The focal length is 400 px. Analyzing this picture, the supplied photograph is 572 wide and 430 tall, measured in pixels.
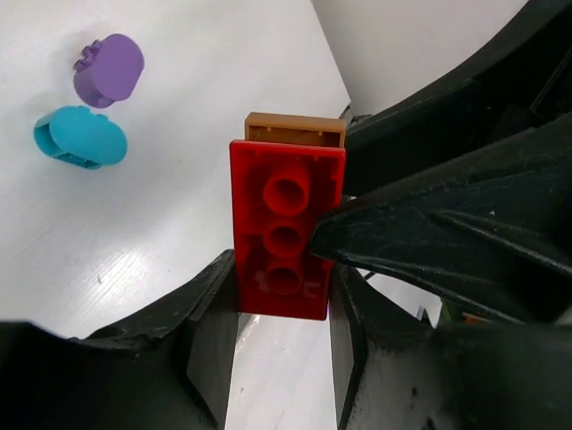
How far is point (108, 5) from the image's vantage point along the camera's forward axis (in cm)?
37.6

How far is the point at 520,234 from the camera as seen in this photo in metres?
0.111

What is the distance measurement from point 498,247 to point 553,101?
0.060 meters

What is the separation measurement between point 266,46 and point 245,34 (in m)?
0.043

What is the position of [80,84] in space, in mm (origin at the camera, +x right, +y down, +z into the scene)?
(-175, -111, 342)

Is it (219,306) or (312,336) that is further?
(312,336)

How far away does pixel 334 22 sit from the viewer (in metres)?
0.710

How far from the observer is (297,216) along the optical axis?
120 millimetres

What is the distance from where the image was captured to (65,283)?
0.334 meters

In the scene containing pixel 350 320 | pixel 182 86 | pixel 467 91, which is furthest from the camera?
pixel 182 86

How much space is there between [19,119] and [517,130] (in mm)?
342

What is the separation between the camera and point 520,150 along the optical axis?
9.9 cm

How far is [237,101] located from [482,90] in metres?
0.410

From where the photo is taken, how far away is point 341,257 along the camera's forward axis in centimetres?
11.9

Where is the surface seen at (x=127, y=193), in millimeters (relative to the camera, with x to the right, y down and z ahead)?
(-151, -21, 382)

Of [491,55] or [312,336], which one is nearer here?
[491,55]

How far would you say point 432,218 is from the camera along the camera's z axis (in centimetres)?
11.0

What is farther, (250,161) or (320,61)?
(320,61)

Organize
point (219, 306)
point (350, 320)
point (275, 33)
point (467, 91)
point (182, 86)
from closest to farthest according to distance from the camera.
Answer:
point (350, 320)
point (219, 306)
point (467, 91)
point (182, 86)
point (275, 33)

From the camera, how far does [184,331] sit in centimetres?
8.0

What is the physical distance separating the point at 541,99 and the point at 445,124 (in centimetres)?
3.4

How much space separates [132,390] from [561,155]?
0.103m

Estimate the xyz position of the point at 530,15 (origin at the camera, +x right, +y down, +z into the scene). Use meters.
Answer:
(0.082, -0.067, 0.129)
